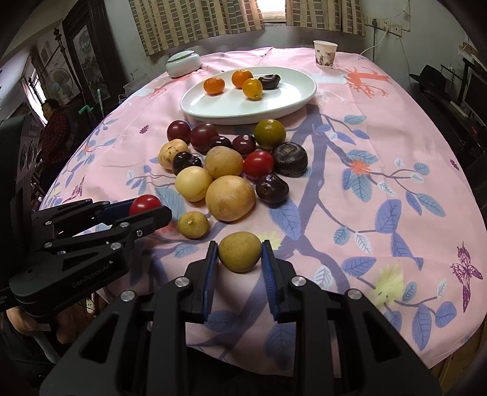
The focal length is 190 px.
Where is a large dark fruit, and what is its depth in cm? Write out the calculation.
Pixel: (289, 156)
Edges: (274, 162), (307, 157)
Size in pixels = √((307 - 274)² + (162 - 157)²) = 33 px
Real size ≈ 3.6 cm
Distance from the camera = focal length · real size / size in pixels = 190 · 3.6 / 33 = 20.7 cm
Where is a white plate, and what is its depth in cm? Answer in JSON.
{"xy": [230, 107], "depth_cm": 30.9}
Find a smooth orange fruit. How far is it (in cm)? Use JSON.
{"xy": [239, 77], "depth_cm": 33.3}
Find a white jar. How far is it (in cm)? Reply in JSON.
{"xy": [185, 62], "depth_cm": 52.7}
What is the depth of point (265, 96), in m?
0.32
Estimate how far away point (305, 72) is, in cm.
39.3
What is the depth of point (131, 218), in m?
0.12
